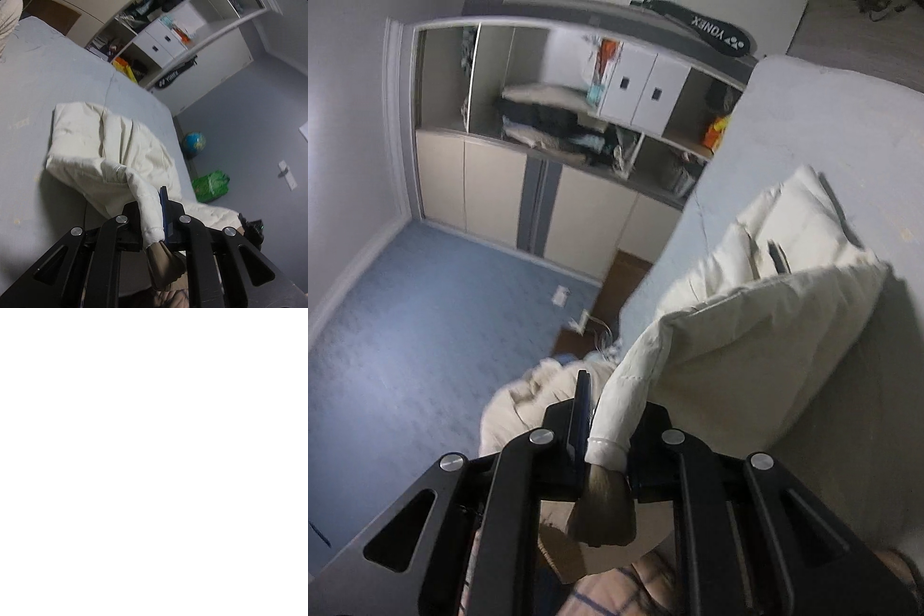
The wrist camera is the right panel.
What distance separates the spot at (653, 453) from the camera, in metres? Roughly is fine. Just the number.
0.08

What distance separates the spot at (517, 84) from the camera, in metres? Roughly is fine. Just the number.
1.63

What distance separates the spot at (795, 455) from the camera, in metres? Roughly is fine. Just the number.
0.24

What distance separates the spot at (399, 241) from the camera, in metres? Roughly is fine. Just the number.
2.11

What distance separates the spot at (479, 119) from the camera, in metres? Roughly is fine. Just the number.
1.60

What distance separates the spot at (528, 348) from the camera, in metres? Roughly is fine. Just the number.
1.96

